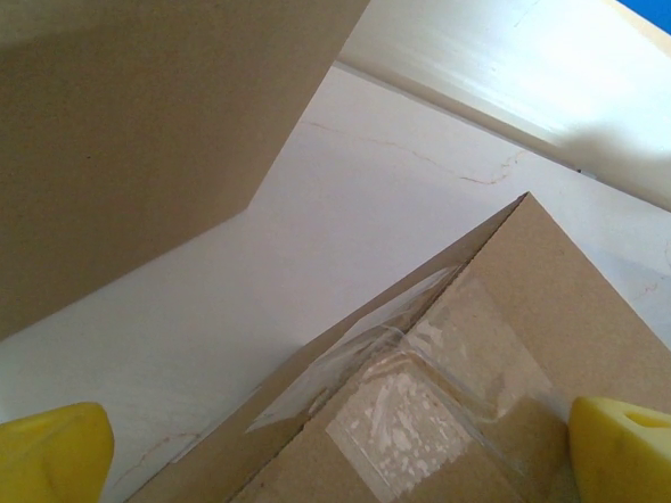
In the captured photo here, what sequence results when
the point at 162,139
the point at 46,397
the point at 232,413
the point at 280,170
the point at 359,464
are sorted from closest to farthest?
the point at 359,464, the point at 162,139, the point at 46,397, the point at 232,413, the point at 280,170

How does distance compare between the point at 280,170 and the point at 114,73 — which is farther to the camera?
the point at 280,170

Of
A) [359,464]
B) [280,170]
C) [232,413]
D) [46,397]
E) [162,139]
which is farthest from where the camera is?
[280,170]

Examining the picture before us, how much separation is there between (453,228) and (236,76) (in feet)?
0.81

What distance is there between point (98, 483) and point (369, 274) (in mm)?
218

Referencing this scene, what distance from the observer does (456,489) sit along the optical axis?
0.08m

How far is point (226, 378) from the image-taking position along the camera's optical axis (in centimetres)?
22.5

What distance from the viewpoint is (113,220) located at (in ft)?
0.54

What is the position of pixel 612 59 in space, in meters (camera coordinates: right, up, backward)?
(0.237, 0.164, -0.387)

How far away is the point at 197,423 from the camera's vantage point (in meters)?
0.21

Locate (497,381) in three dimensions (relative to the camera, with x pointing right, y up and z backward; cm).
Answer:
(3.2, -2.6, -8.9)

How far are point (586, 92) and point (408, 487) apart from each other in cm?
44.9

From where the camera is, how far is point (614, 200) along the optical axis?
1.555 feet

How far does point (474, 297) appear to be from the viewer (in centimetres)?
9.5

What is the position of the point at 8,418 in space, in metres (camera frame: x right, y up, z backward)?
(-0.135, -0.069, -0.180)

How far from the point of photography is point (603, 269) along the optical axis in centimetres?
41.3

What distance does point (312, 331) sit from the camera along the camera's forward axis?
258mm

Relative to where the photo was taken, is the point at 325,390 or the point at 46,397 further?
the point at 46,397

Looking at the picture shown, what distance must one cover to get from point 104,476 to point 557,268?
11.3 centimetres

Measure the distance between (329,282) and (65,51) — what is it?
206 mm

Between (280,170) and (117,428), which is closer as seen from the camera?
(117,428)

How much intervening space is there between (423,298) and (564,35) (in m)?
0.38

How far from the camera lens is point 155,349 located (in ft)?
0.71
